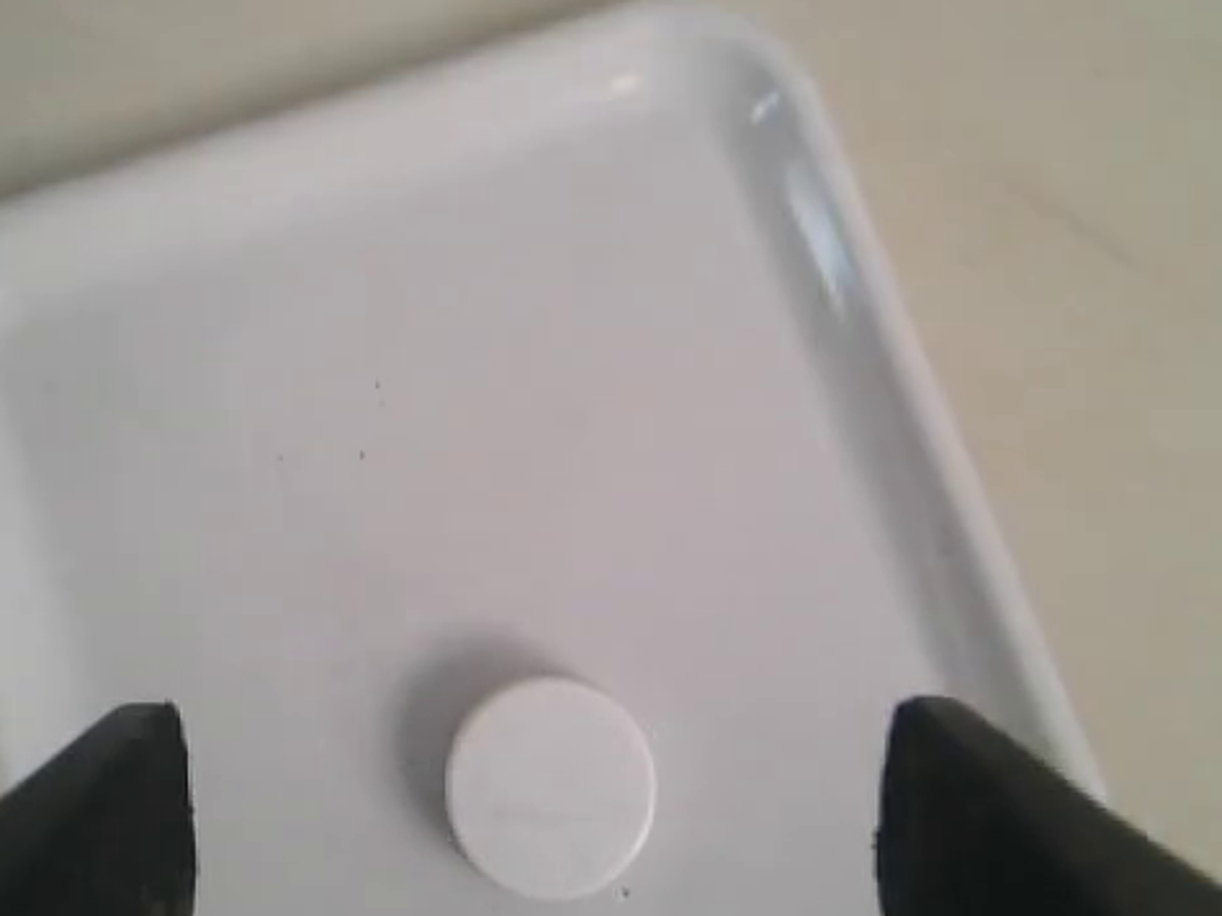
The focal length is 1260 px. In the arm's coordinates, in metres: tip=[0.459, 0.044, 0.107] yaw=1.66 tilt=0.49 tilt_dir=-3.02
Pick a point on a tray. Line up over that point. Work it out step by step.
Tray: pixel (338, 420)
Spot straight below the gripper: (530, 704)
Offset right in the image: about -0.041 m
Offset up in the image: about 0.056 m
Image right, in the arm's axes = (cos(yaw), sin(yaw)) = (cos(1.66), sin(1.66)) = (-0.089, 0.996)
Image up, in the arm's axes = (-sin(yaw), cos(yaw)) = (-0.996, -0.089)
Move = offset right * image right + offset up * image up = -0.041 * (-0.089, 0.996) + 0.056 * (-0.996, -0.089) = (-0.052, -0.046) m
Target = tip + move = (0.459, 0.044) + (-0.052, -0.046) = (0.407, -0.002) m
Length of the move = sqrt((-0.052)^2 + (-0.046)^2) = 0.069 m
Already lined up (within 0.02 m)? 0.069 >= 0.02, so no
